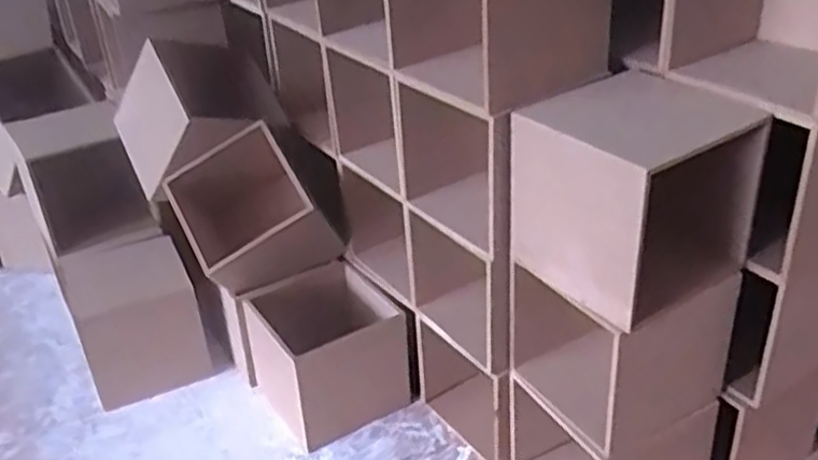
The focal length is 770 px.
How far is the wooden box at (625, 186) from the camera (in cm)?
48.1
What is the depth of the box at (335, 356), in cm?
72.6
